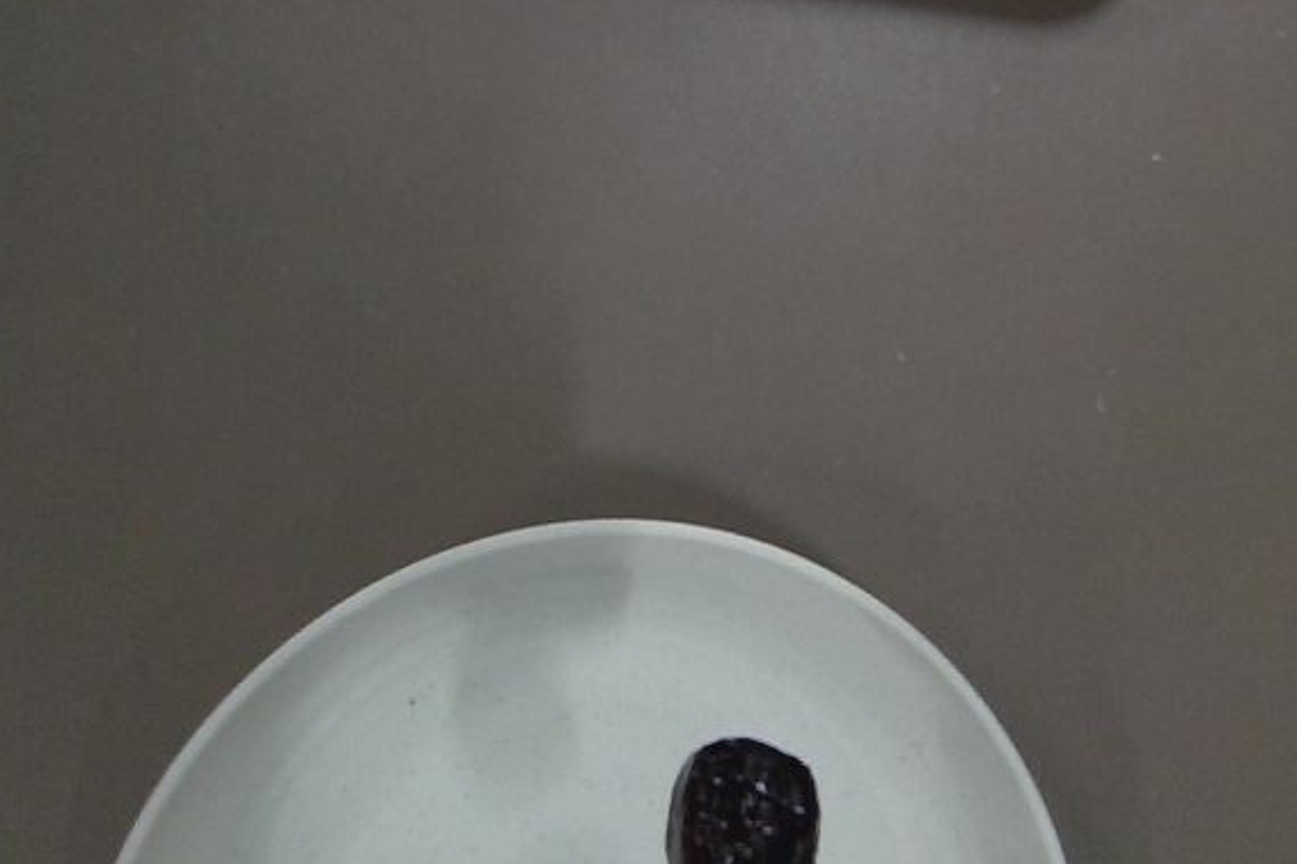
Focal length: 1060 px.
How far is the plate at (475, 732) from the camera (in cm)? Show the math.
Real size ≈ 15.7 cm
Opposite edges: (216, 711), (988, 711)
Size in the image = 988 - 216 = 772 px
Depth = focal length * real size / size in the image = 1060 * 15.7 / 772 = 21.6 cm
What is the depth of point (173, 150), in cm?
24.6
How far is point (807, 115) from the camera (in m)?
0.27
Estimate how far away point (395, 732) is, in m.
0.23
